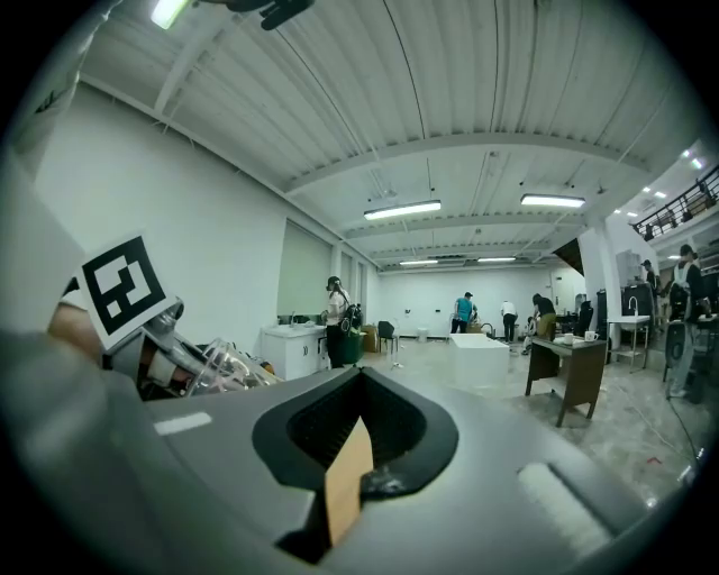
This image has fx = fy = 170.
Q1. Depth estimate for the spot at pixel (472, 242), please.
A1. I'd say 13 feet.

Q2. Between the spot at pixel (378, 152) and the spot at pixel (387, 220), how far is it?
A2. approx 6 feet

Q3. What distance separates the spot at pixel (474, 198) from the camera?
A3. The camera is 7 feet from the spot at pixel (474, 198).

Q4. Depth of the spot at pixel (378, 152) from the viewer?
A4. It's about 5 feet away.

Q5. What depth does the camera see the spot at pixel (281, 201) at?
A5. Around 8 feet.

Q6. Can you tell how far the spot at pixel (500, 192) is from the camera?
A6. Maybe 7 feet.

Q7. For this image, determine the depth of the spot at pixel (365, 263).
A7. Roughly 16 feet.

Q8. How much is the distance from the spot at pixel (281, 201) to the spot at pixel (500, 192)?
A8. Looks like 11 feet.

